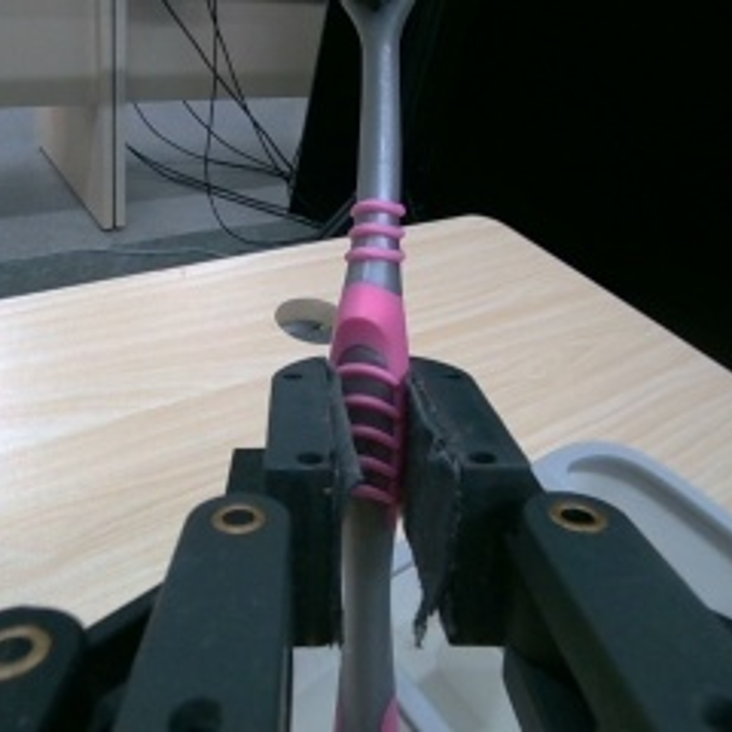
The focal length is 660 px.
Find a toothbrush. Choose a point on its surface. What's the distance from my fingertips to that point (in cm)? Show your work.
Where the fingertips would meet: pixel (370, 410), depth ≈ 11.4 cm
Toothbrush: pixel (370, 337), depth ≈ 10.2 cm
Forward = object depth - fingertip depth = 10.2 - 11.4 = -1.2 cm
Right of the fingertips ≈ -0.1 cm
Down from the fingertips ≈ -1.2 cm
Straight-line distance = √(forward² + right² + down²) = √((-1.2)² + (-0.1)² + (-1.2)²) = 1.7 cm
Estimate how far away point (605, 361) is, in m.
0.448
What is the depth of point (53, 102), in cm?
142.1
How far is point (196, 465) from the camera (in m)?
0.315
